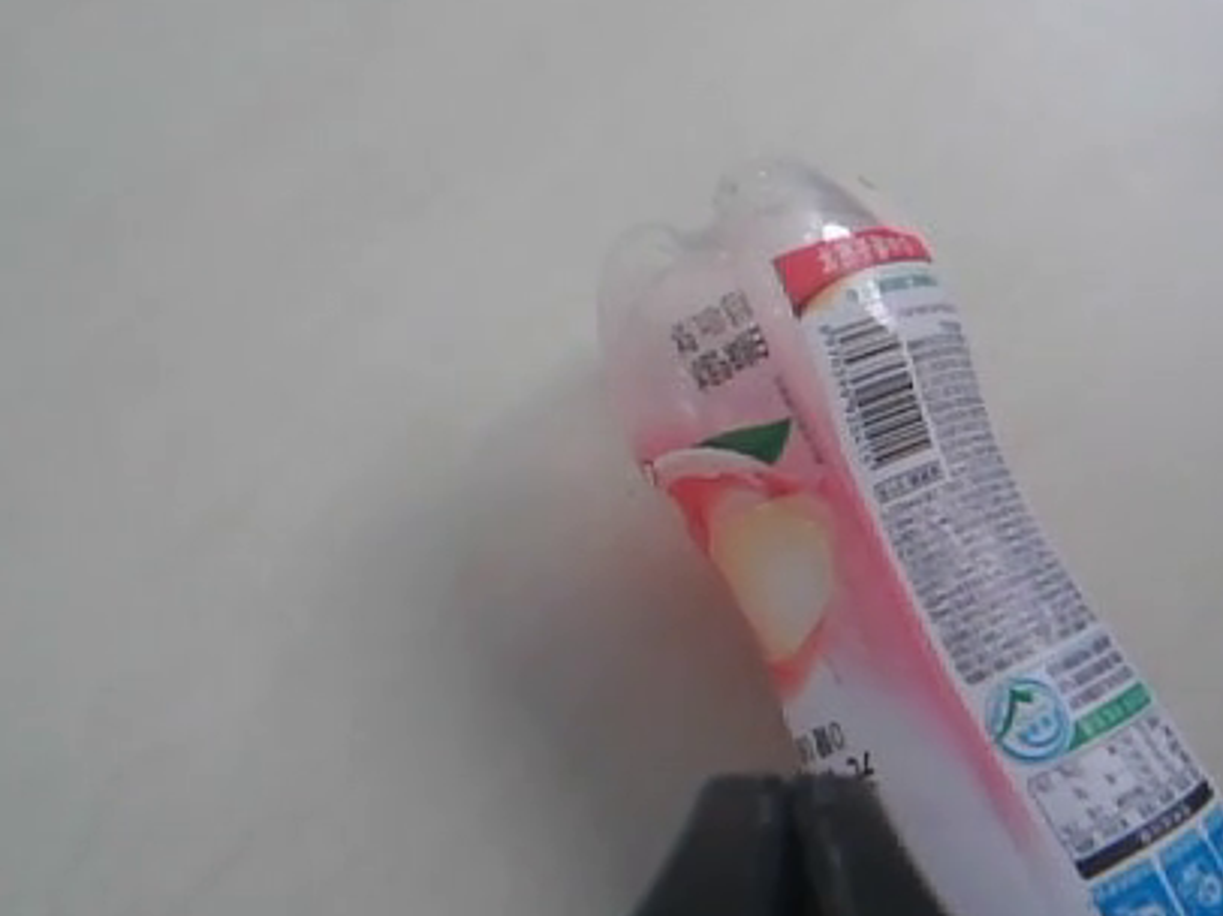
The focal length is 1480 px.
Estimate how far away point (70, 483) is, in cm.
27.5
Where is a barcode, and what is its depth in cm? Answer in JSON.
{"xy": [869, 360], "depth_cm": 24.5}
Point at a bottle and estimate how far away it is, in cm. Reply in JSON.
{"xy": [787, 369], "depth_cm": 24.3}
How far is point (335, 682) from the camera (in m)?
0.275
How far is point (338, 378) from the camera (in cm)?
29.1
